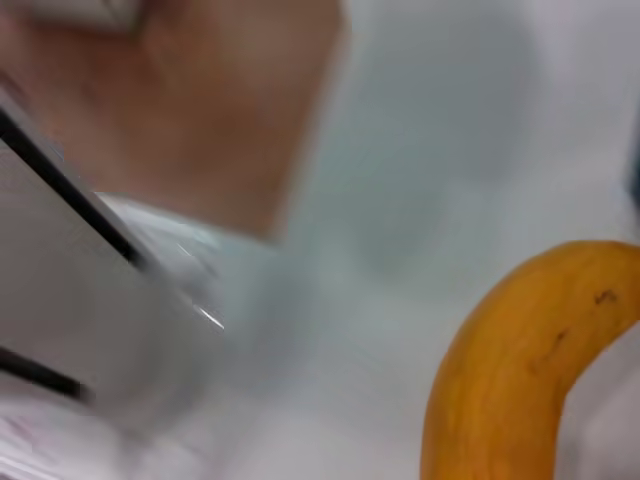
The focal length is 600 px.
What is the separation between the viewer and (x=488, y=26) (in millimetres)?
317

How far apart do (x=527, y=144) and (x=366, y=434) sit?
6.12 inches

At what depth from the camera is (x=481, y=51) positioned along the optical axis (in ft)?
1.025

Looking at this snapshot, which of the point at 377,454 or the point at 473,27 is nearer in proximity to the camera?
the point at 377,454

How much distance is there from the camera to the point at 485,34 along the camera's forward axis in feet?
1.036

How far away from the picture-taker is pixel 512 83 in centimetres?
30.5

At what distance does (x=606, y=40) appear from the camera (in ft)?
1.022

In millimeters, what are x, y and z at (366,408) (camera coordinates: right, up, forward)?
(17, -70, 255)

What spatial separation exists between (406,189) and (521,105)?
0.239 feet

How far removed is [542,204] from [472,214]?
3.2 cm

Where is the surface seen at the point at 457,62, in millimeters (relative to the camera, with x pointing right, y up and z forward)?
(67, 92, 311)

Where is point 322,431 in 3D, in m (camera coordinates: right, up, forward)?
(-0.002, -0.079, 0.253)

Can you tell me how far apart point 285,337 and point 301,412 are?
32mm

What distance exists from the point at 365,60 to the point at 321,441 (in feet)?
0.616

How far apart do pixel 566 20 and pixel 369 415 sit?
0.736ft

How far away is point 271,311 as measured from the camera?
0.886 ft

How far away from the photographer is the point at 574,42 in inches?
12.28

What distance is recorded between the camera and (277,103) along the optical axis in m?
0.305

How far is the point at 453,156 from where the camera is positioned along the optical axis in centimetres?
29.3
